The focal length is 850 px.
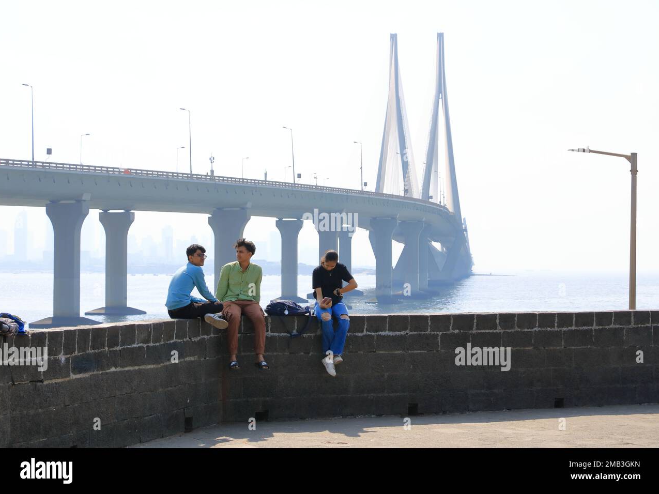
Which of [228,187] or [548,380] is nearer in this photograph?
[548,380]

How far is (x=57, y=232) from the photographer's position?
61768 millimetres

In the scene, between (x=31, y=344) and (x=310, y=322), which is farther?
(x=310, y=322)

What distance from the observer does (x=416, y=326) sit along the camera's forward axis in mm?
9796

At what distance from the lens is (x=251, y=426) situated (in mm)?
8884

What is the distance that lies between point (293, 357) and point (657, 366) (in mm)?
4818

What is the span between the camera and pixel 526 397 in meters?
10.2

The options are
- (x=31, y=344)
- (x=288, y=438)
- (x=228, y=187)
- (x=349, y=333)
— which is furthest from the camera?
(x=228, y=187)

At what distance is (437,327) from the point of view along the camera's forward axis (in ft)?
32.4

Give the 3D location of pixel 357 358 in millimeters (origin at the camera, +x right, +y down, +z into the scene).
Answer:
(317, 1267, 9625)

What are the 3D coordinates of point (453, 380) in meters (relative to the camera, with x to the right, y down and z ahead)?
(1.45, 1.56, 9.91)

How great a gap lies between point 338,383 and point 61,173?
4894 centimetres

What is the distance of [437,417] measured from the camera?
380 inches

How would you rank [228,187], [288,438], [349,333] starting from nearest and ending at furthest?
1. [288,438]
2. [349,333]
3. [228,187]

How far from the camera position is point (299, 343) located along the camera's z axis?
946 centimetres

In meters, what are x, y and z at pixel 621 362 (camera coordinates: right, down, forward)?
(3.67, 1.45, 10.65)

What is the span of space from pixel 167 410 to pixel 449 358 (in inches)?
134

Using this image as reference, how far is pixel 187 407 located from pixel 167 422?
1.13 ft

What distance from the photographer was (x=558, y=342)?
10.4 meters

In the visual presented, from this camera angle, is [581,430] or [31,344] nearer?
[31,344]

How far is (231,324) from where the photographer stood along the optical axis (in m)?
9.00
